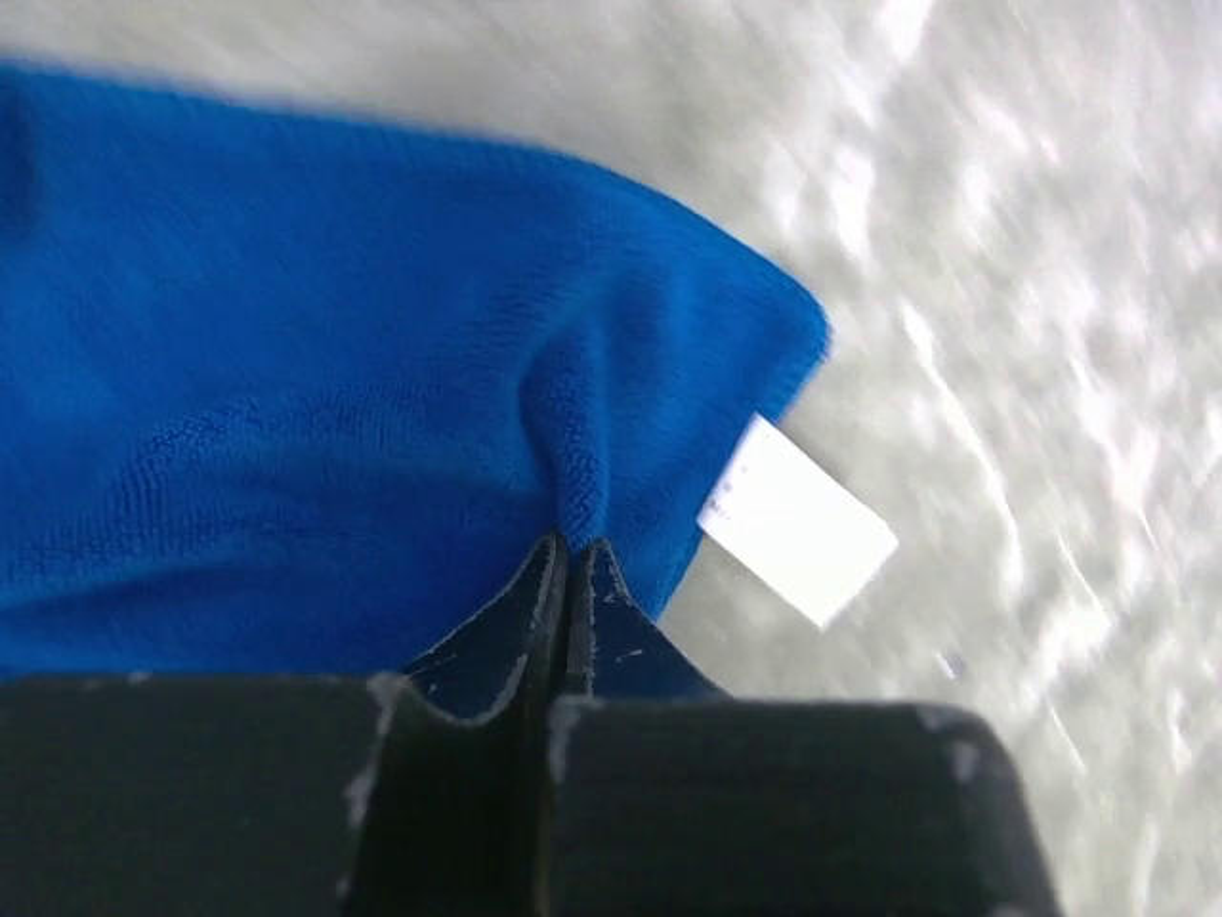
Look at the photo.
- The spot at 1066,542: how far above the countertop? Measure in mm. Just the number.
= 0
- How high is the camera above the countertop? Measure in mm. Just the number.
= 140
